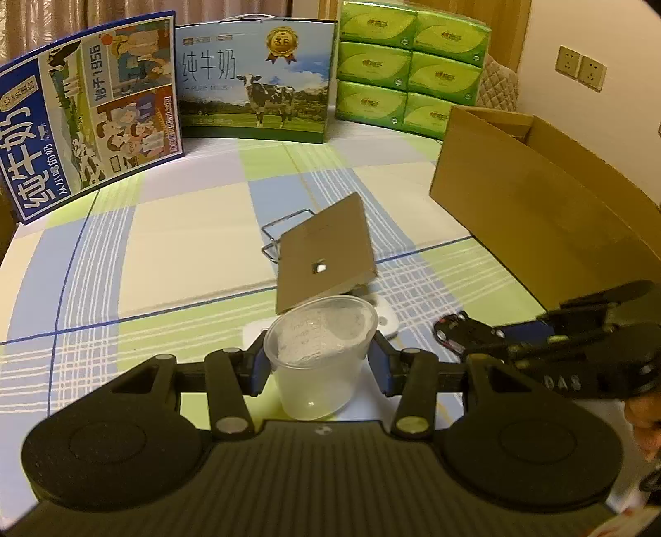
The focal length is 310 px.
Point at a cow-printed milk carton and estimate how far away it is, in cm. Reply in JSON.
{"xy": [251, 75], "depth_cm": 38.4}
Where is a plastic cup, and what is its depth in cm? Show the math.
Pixel: (315, 347)
Opposite edges: (273, 373), (369, 341)
Size in pixels = √((369 − 273)² + (373 − 341)²) = 101 px
Physical size ≈ 4.3 cm
Distance from the camera = focal length × physical size ÷ size in pixels = 310 × 4.3 ÷ 101 = 13.2 cm
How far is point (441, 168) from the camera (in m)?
0.344
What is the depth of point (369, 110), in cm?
52.4
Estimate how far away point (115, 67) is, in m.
0.256
